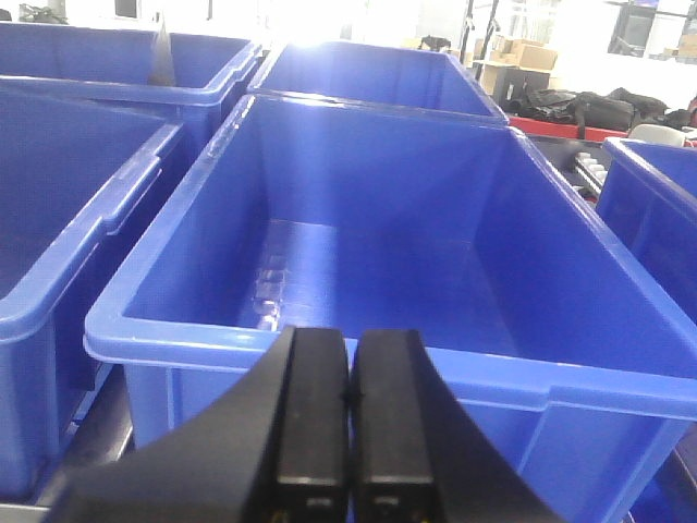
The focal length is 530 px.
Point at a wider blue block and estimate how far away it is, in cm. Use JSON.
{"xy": [346, 71], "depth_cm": 106.2}
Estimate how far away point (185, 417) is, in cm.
29.8
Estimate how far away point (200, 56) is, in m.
0.896
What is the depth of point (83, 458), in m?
0.379
